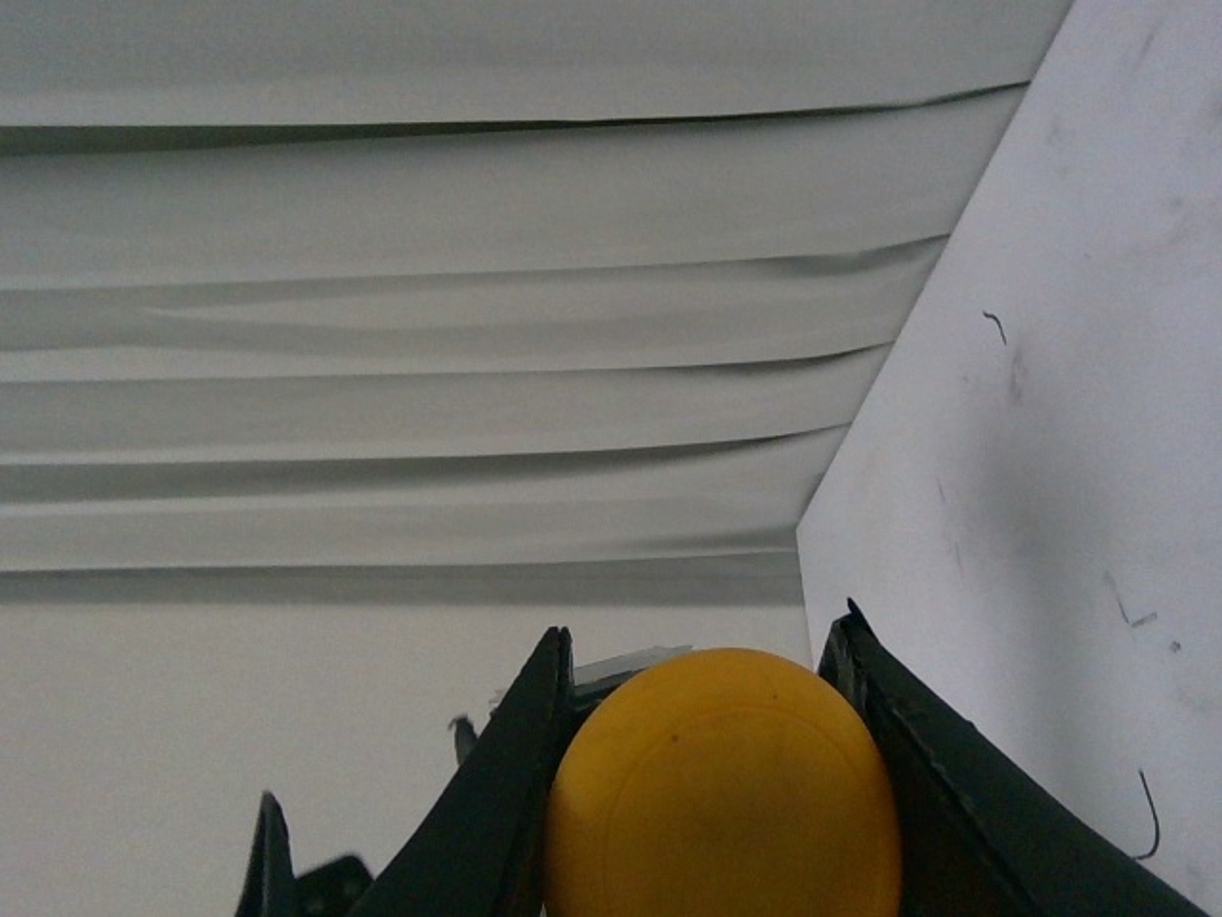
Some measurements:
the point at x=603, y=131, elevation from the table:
9.0 inches
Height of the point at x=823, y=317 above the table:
2.7 inches
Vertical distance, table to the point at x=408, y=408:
15.1 inches
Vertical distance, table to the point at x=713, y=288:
6.2 inches
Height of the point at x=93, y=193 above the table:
19.4 inches
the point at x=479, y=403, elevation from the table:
12.9 inches
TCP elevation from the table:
8.9 inches
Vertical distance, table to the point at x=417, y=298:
13.7 inches
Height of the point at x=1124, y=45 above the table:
0.0 inches
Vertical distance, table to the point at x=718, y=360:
5.6 inches
